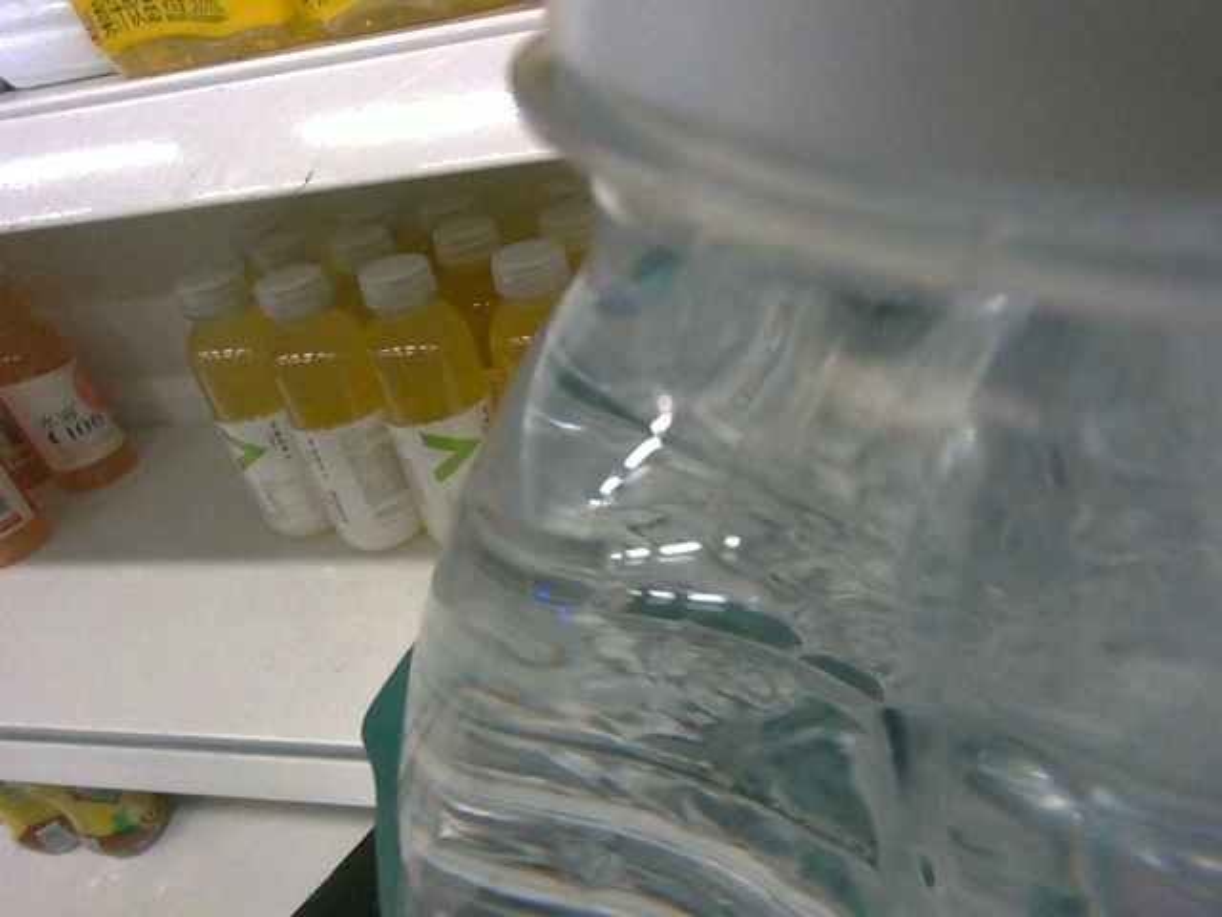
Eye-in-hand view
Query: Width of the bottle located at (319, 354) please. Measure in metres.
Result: 0.058
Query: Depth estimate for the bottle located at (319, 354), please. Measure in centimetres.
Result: 44.3
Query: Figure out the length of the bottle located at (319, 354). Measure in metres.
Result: 0.189
